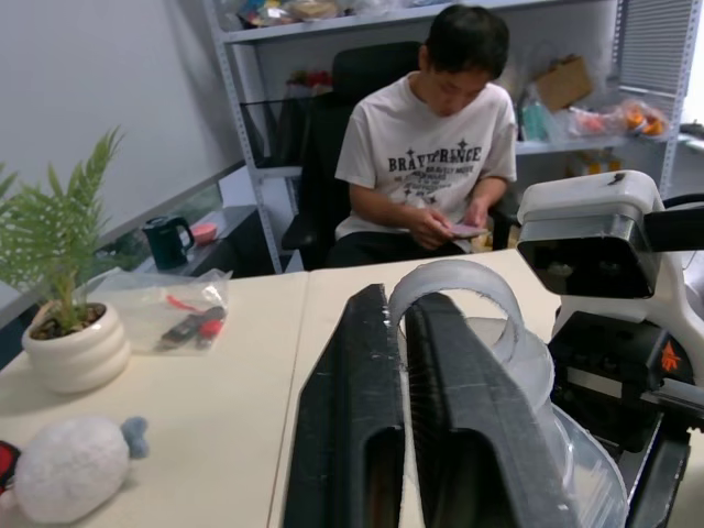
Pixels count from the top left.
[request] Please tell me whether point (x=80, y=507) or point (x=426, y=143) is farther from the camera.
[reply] Point (x=426, y=143)
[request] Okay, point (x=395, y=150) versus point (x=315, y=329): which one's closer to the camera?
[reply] Point (x=315, y=329)
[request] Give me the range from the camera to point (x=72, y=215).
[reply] Around 0.454 m
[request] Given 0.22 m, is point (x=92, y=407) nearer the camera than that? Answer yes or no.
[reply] No
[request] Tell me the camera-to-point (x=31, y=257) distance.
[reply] Around 0.425 m
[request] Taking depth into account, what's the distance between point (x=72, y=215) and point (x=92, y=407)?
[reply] Around 0.208 m
